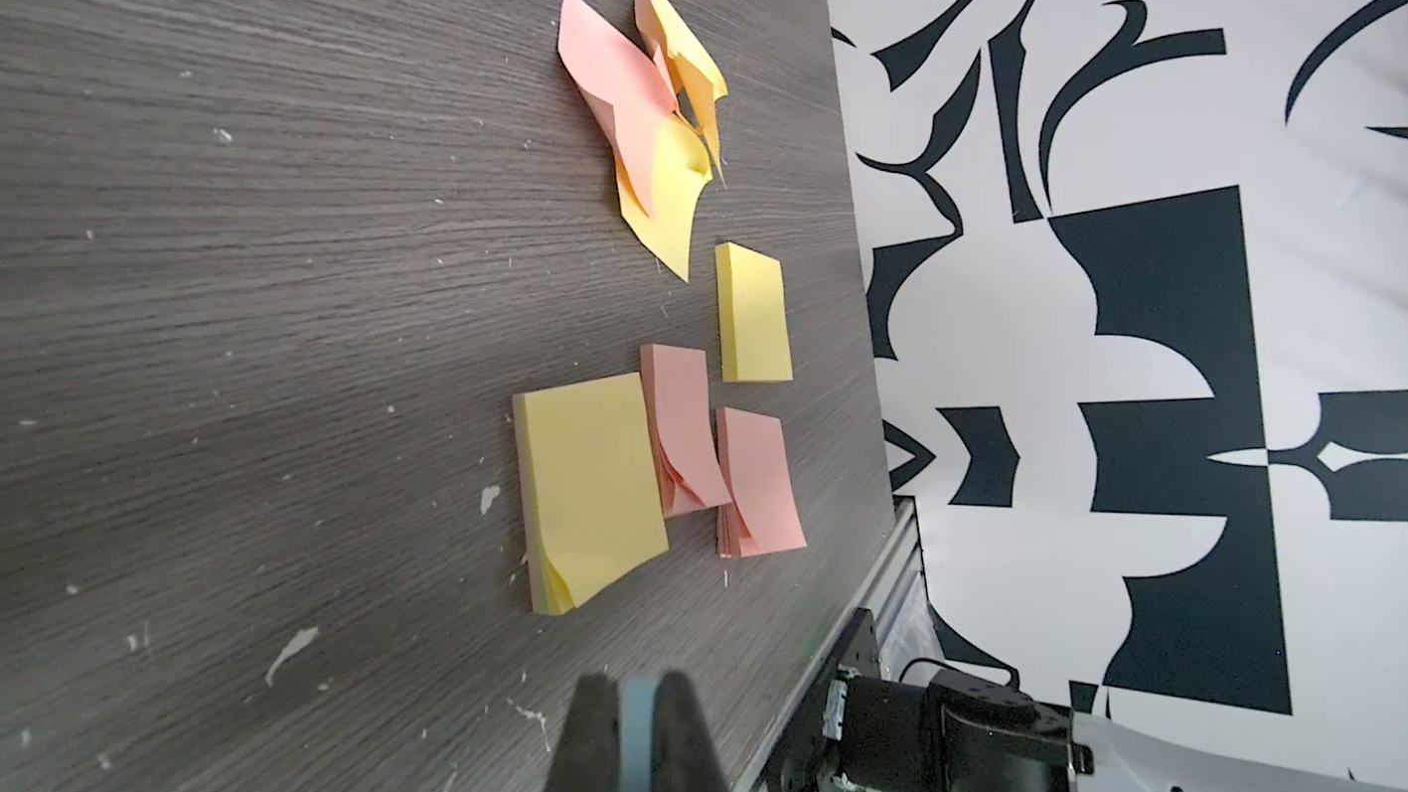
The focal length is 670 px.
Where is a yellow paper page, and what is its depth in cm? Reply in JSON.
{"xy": [753, 326], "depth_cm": 40.9}
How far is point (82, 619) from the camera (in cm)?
13.8
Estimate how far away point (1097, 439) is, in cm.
63.0
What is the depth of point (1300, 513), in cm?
55.7
